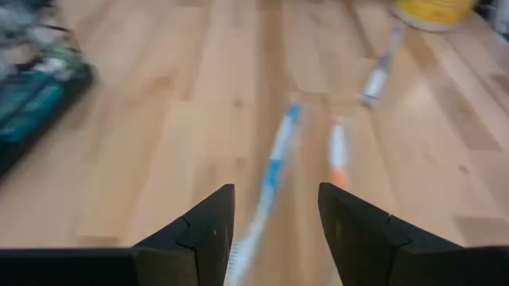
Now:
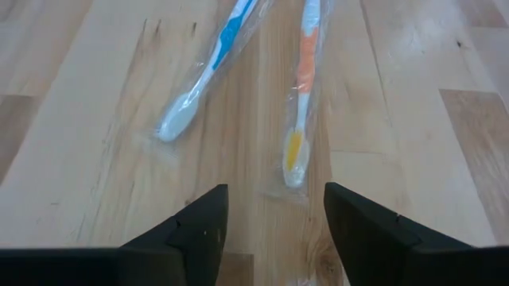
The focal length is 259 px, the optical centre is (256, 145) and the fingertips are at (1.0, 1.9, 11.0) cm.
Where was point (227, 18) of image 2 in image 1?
[268, 159]
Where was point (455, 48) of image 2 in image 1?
[460, 172]
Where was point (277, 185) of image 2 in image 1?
out of view
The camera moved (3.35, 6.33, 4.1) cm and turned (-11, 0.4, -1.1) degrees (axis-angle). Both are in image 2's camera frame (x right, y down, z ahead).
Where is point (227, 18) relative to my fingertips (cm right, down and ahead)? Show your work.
Match in image 1: (268, 159)
Lens distortion: small
With the camera's turn undone = (268, 159) rotated by (11, -0.4, 1.1) degrees = (266, 109)
Disparity in y = 109 - 18 = 91 px
Pixels from centre = 109 - 145 = -36 px
Depth = (focal length · move down - pixels from centre · move ahead) / disparity = (259 · 6.33 - (-36) · 4.1) / 91 = (1639.47 - (-147.6)) / 91 = 1787.07 / 91 = 19.6 cm
Right of the camera = (x - centre x) · depth / focal length = (227 - 256) · 19.6 / 259 = -2.2 cm
Down from the camera = (y - centre y) · depth / focal length = (18 - 145) · 19.6 / 259 = -9.6 cm
Offset = (right, down, depth) - fingertips = (-2.2, -9.6, 19.6) - (1.0, 1.9, 11.0) = (-3.2, -11.5, 8.6) cm
If I closed now, would that point be between the fingertips? no
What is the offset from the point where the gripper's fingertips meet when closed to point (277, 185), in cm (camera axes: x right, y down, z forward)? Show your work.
Match in image 1: out of view, so can't triangulate
Depth by eye ≈ 14.4 cm
Right of the camera = (x - centre x) · depth / focal length = (277 - 256) · 14.4 / 259 = 1.2 cm
Down from the camera = (y - centre y) · depth / focal length = (185 - 145) · 14.4 / 259 = 2.2 cm
Offset = (right, down, depth) - fingertips = (1.2, 2.2, 14.4) - (1.0, 1.9, 11.0) = (0.2, 0.3, 3.4) cm
If I closed now, would that point be between the fingertips? no
